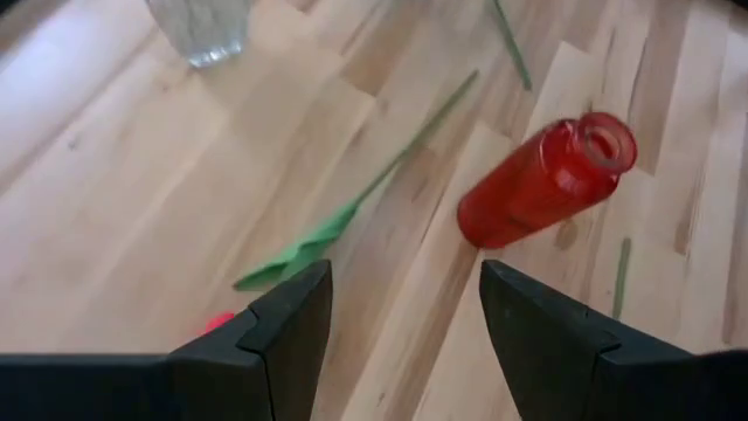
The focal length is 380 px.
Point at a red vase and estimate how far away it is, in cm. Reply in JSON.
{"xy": [544, 181], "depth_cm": 20.6}
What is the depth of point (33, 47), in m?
0.280
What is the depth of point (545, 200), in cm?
21.3
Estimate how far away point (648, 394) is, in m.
0.050
